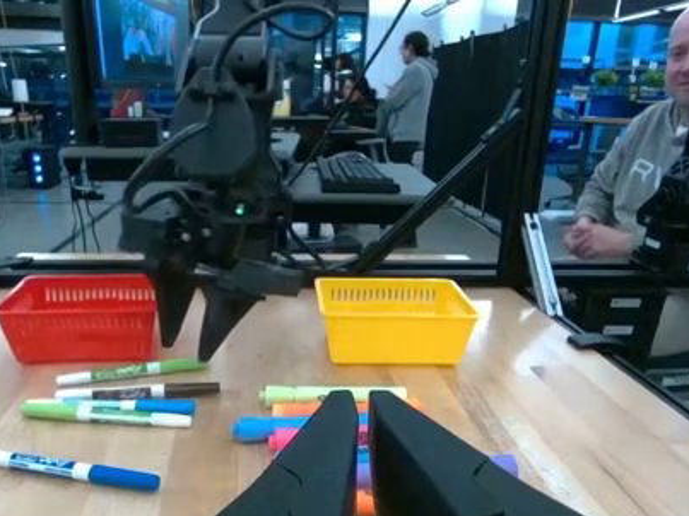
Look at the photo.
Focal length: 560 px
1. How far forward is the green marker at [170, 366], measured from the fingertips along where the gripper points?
14.6 in
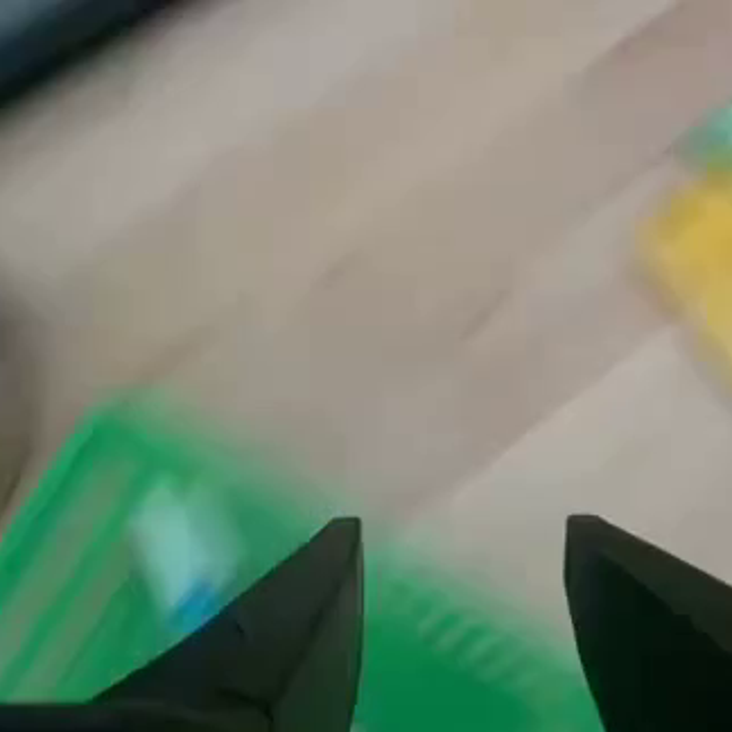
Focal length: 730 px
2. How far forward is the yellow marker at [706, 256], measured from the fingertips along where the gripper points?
6.1 in
